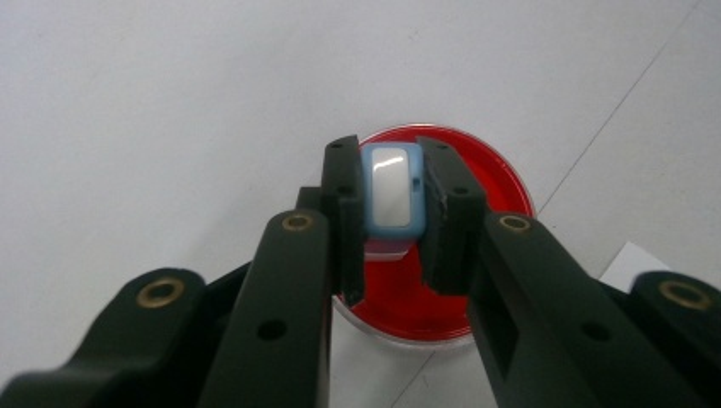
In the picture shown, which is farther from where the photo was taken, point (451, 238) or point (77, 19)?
point (77, 19)

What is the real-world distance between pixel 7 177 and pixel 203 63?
0.097m

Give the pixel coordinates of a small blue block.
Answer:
[391,186]

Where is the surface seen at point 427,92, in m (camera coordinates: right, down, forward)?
(0.028, -0.047, 0.155)

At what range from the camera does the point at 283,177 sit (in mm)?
150

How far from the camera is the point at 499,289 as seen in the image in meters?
0.071

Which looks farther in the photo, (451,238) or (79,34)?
(79,34)

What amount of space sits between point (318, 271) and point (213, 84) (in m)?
0.131

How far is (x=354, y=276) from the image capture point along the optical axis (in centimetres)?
8.9

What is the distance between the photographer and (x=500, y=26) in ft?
0.528

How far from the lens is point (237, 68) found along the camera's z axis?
0.538 ft

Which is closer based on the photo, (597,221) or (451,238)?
(451,238)

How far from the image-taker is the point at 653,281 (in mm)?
65

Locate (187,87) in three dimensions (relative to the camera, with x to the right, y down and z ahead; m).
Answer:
(-0.077, -0.052, 0.163)

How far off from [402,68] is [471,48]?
0.104ft

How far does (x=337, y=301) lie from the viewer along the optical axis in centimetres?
12.6

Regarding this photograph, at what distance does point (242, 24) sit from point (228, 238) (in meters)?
0.100

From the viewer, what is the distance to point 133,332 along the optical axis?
0.176ft
